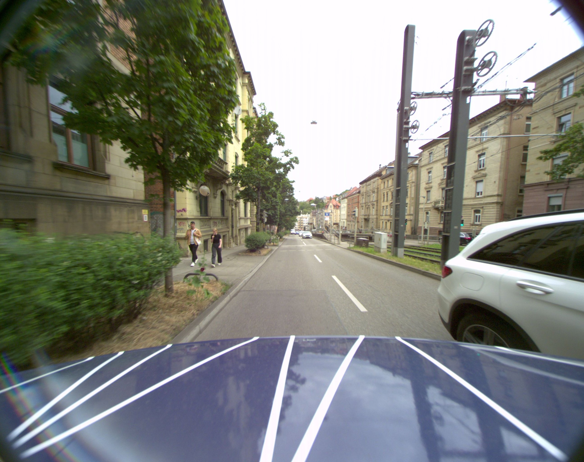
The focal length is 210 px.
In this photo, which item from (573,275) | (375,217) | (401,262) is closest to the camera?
(573,275)

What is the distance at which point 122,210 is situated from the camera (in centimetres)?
617

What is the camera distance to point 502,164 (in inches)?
913

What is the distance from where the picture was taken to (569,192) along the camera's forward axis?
17.2 meters

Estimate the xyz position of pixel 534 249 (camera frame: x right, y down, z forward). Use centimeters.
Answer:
(192, 13, 163)

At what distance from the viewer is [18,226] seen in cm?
386

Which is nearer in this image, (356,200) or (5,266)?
(5,266)

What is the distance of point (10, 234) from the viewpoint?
395 cm

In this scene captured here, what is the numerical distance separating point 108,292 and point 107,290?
41 millimetres

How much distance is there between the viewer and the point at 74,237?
5069mm

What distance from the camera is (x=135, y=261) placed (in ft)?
8.34

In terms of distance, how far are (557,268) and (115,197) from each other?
858 centimetres

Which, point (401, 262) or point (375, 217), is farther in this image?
point (375, 217)

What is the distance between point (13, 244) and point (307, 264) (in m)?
8.96

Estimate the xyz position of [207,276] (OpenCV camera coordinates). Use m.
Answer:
(-3.05, 1.53, 7.26)

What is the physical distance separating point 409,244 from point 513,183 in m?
31.1

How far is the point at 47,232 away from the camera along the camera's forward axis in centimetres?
430

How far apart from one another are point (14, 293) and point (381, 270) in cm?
892

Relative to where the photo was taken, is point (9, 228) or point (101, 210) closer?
point (9, 228)

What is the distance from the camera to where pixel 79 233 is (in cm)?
518

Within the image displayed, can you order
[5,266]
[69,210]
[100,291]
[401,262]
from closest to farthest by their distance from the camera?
[5,266] → [100,291] → [401,262] → [69,210]

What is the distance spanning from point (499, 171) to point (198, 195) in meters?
31.5

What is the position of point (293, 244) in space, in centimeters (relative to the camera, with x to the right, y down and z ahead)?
(5, 131, 2456)
